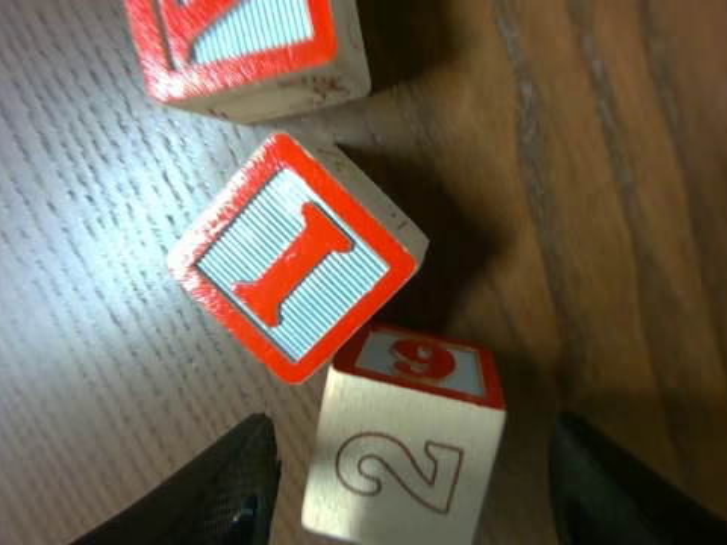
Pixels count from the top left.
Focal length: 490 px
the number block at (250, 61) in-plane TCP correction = Left: 2.2 cm, up: 6.9 cm
